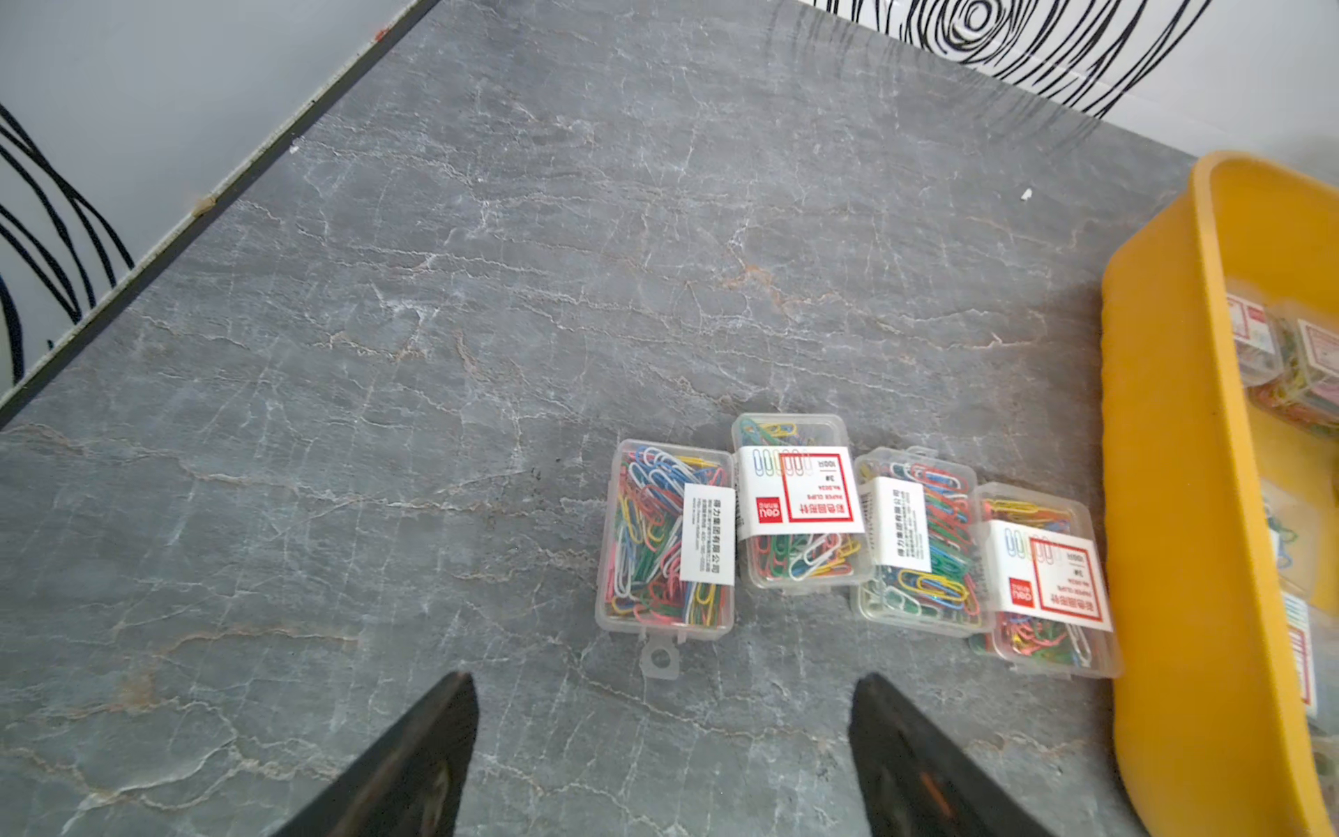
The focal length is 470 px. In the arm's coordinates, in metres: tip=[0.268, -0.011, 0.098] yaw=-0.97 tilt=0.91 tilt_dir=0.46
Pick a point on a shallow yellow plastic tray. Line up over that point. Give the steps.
Shallow yellow plastic tray: pixel (1211, 722)
Where the gripper would land: (624, 671)
Error right in the image ≈ 0.190 m
Error up in the image ≈ -0.015 m
Image right, in the arm's axes = (cos(yaw), sin(yaw)) = (cos(-0.97), sin(-0.97)) = (0.565, -0.825)
Image up, in the arm's axes = (-sin(yaw), cos(yaw)) = (0.825, 0.565)
Move = error right × image right + error up × image up = 0.190 × (0.565, -0.825) + (-0.015) × (0.825, 0.565) = (0.095, -0.165) m
New position = tip + move = (0.268, -0.011) + (0.095, -0.165) = (0.363, -0.176) m
Length of the move = √(0.095² + (-0.165)²) = 0.190 m
Lined up to begin with (within 0.02 m)? 0.190 ≥ 0.02, so no
